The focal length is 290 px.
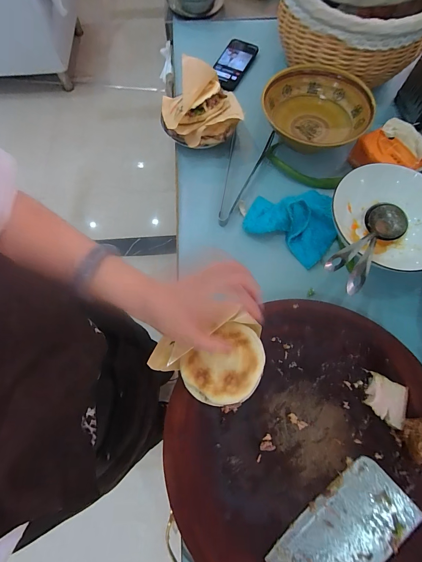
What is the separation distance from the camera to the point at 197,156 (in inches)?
23.50

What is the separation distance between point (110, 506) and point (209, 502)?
1.115 meters

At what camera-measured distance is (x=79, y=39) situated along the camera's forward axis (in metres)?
2.136

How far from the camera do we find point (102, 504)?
1.198 metres

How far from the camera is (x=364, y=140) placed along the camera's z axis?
0.549 m

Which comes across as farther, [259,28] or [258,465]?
[259,28]

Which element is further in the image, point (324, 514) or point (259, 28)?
point (259, 28)

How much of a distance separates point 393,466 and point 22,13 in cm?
225.3

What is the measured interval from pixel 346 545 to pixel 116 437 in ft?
1.075

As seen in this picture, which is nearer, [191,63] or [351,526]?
[351,526]

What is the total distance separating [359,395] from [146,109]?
2038 mm

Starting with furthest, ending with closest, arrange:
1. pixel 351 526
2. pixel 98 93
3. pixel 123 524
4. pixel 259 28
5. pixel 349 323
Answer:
pixel 98 93
pixel 123 524
pixel 259 28
pixel 349 323
pixel 351 526

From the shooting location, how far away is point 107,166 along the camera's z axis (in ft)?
6.108

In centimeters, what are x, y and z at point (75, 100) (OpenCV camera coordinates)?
(-87.6, -117.0, 185.4)

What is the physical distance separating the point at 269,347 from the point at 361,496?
0.204 m

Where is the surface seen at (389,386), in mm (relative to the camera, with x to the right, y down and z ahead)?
(240, 141, 384)

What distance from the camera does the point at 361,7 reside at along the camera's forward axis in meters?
0.529

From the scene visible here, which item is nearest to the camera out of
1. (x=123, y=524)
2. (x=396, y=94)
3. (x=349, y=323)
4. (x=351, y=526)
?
(x=351, y=526)

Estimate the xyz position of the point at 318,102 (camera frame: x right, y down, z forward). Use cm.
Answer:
(22.9, -38.2, 60.9)

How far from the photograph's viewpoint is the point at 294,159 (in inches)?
23.87

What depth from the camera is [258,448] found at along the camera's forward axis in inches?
14.79

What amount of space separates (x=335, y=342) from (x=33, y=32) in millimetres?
2101

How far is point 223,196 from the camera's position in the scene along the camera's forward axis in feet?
1.828
